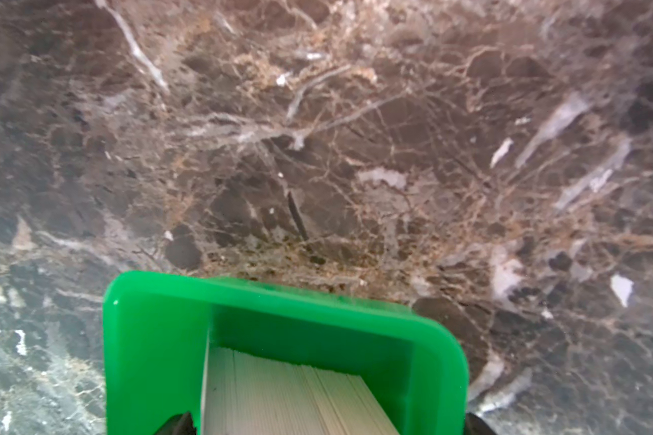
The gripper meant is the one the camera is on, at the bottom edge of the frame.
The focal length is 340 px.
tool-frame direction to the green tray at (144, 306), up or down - up
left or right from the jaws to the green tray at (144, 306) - left
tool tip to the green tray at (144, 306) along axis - 1.9cm
